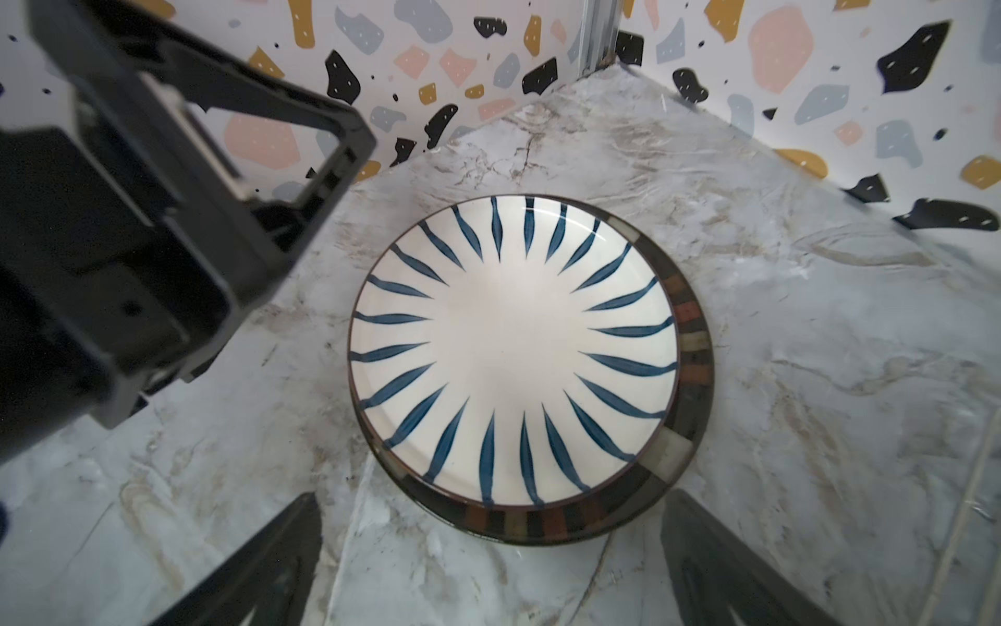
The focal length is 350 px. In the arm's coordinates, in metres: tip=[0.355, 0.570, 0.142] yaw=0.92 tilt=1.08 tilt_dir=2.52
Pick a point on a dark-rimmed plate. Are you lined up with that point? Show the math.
Dark-rimmed plate: pixel (693, 346)
Going straight down, the gripper lands at: (501, 538)
Gap right in the picture ≈ 0.119 m
Gap up in the picture ≈ 0.090 m
Picture right, in the arm's axes = (cos(yaw), sin(yaw)) = (cos(0.92), sin(0.92)) = (0.606, 0.796)
Picture up, in the arm's axes = (-sin(yaw), cos(yaw)) = (-0.796, 0.606)
Move = gap right × picture right + gap up × picture up = 0.119 × (0.606, 0.796) + 0.090 × (-0.796, 0.606) = (0.000, 0.149) m
New position = tip + move = (0.355, 0.570) + (0.000, 0.149) = (0.355, 0.719) m
Distance to move = √(0.000² + 0.149²) = 0.149 m
Lined up (within 0.02 m)? 0.149 ≥ 0.02, so no
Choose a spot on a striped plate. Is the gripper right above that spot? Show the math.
Striped plate: pixel (512, 346)
Going straight down, the gripper lands at: (501, 538)
Gap right in the picture ≈ 0.009 m
Gap up in the picture ≈ 0.097 m
Picture right, in the arm's axes = (cos(yaw), sin(yaw)) = (cos(0.92), sin(0.92)) = (0.606, 0.796)
Picture up, in the arm's axes = (-sin(yaw), cos(yaw)) = (-0.796, 0.606)
Move = gap right × picture right + gap up × picture up = 0.009 × (0.606, 0.796) + 0.097 × (-0.796, 0.606) = (-0.072, 0.066) m
New position = tip + move = (0.355, 0.570) + (-0.072, 0.066) = (0.283, 0.636) m
Distance to move = √((-0.072)² + 0.066²) = 0.098 m
Lined up (within 0.02 m)? 0.098 ≥ 0.02, so no
